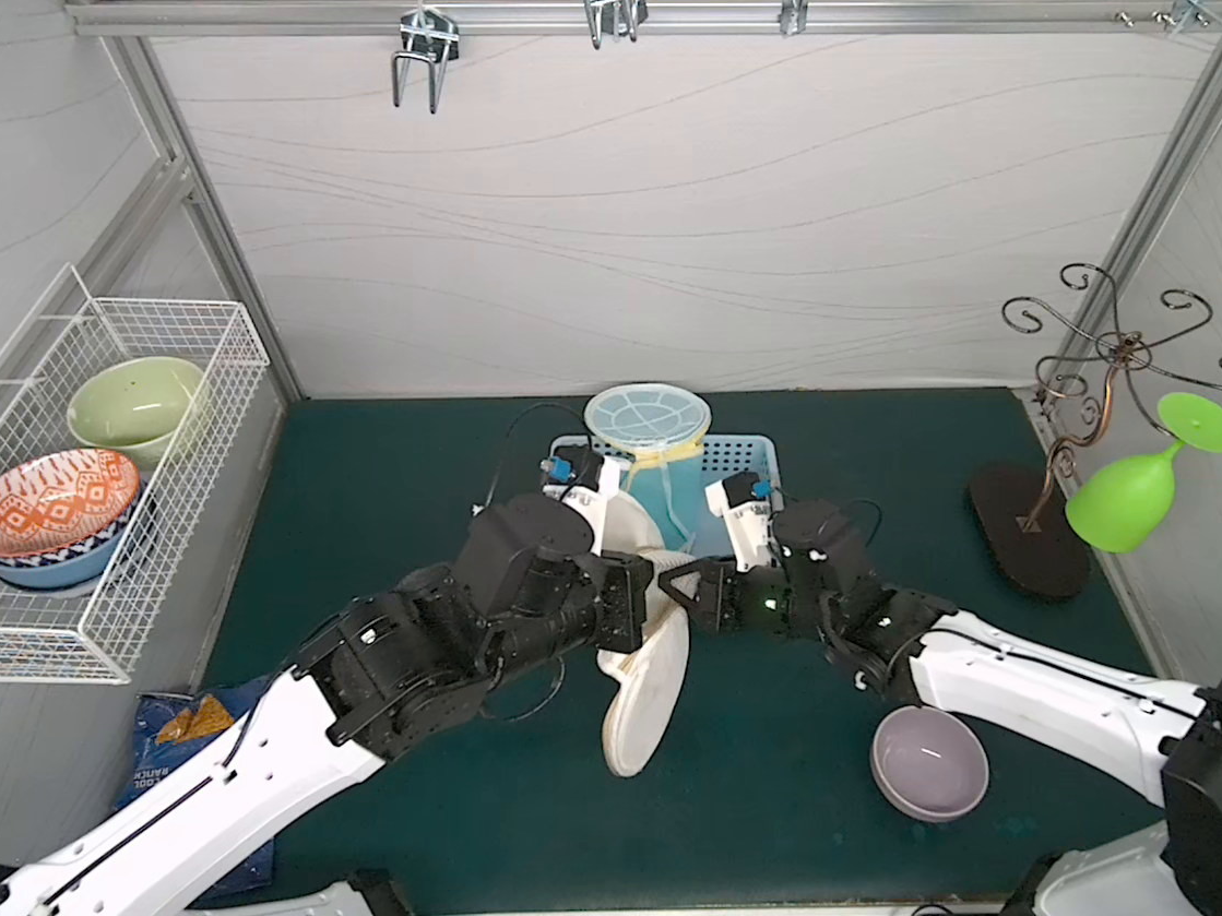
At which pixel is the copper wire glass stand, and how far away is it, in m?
(1031, 526), 1.056 m
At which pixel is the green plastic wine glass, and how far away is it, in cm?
(1124, 501), 81.5 cm
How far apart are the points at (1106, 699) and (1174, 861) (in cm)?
9.3
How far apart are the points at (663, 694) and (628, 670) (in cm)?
9.1
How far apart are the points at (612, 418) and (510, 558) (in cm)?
67.6
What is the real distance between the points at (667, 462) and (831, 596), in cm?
42.6
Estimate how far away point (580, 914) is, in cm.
78.2
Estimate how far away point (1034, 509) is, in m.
1.035
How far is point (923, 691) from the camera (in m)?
0.593
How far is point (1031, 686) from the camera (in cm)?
53.1
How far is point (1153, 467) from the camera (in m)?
0.795
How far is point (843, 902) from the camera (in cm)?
79.0
